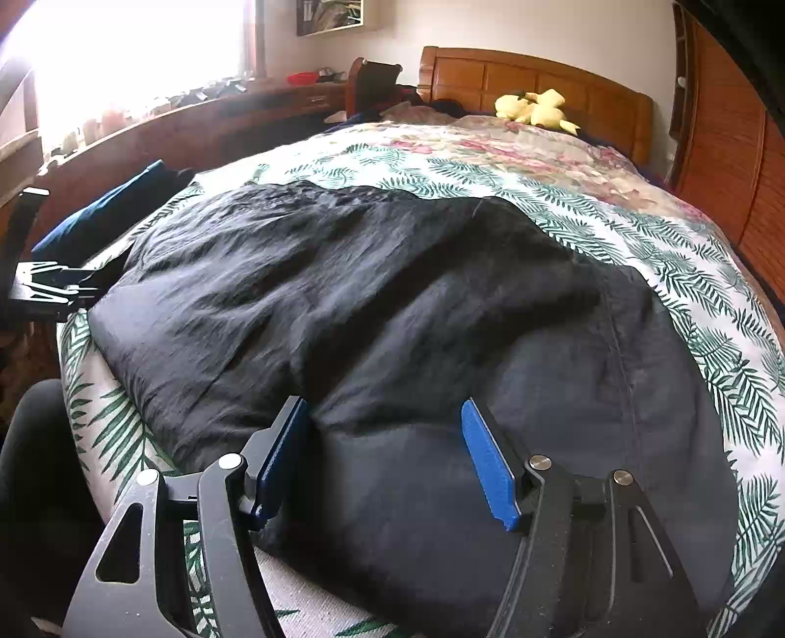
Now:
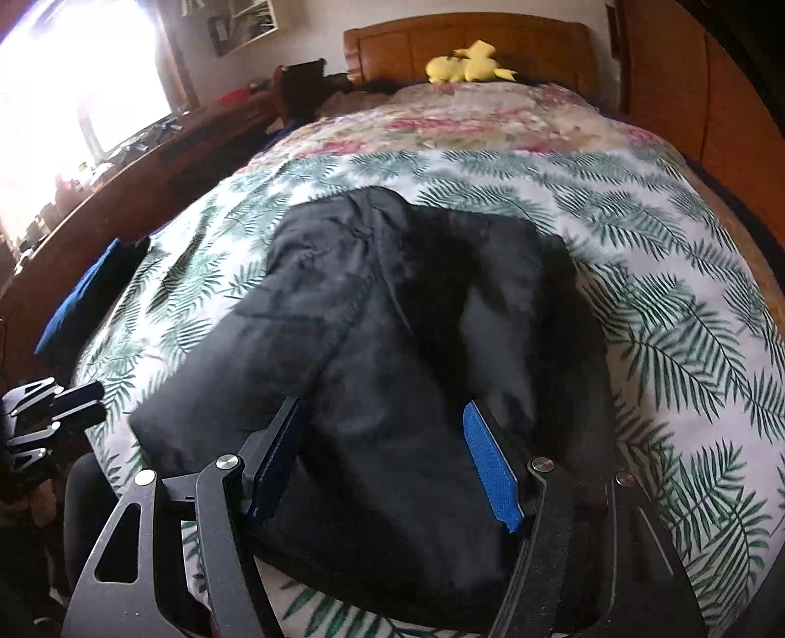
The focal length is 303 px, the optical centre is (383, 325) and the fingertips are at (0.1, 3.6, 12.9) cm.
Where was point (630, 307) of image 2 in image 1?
[695, 350]
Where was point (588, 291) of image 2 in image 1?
[658, 328]
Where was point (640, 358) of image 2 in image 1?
[702, 394]
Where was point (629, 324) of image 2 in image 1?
[696, 363]
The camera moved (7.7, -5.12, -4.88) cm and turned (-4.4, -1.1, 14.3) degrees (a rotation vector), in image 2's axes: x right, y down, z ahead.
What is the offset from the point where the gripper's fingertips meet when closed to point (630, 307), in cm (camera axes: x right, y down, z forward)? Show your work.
Match in image 1: (695, 350)
Lens distortion: too large to triangulate
Depth by eye ≈ 22.0 cm
Right of the camera ≈ 24.0 cm
Down from the camera ≈ -1.7 cm
Offset = (right, down, depth) − fingertips = (24.0, -1.7, 22.0) − (0.1, 3.6, 12.9) = (23.9, -5.3, 9.1) cm
Between the fingers? no
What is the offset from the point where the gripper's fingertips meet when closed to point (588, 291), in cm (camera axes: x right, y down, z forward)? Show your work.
Match in image 1: (658, 328)
Lens distortion: too large to triangulate
Depth by eye ≈ 24.9 cm
Right of the camera ≈ 20.4 cm
Down from the camera ≈ -3.3 cm
Offset = (right, down, depth) − fingertips = (20.4, -3.3, 24.9) − (0.1, 3.6, 12.9) = (20.3, -6.9, 12.0) cm
Between the fingers? no
